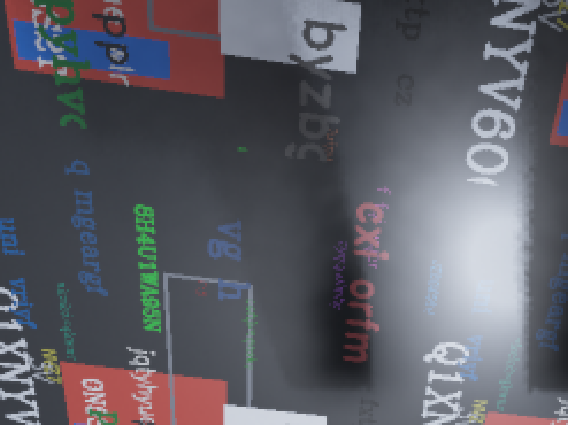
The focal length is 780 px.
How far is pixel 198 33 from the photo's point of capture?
0.294 ft

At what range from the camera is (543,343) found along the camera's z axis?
101mm

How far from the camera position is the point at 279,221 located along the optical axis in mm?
100

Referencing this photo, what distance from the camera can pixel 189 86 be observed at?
0.305 ft

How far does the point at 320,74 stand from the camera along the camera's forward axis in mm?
89

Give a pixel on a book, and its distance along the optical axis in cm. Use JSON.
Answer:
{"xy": [442, 207], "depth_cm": 9.4}

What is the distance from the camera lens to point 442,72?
86 mm
